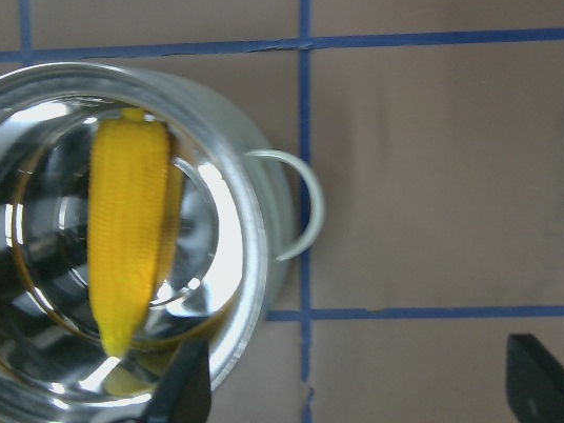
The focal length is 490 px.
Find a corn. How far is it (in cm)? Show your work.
Location: (131, 252)
Endpoints: (88, 232), (176, 232)
Apparent span = 176 − 88 = 88 px
Actual span ≈ 6.4 cm
Distance from the camera = focal length × actual span / apparent span = 490 × 6.4 / 88 = 35.6 cm
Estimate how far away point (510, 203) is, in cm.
41.9
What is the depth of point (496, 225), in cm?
42.1
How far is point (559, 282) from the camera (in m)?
0.423
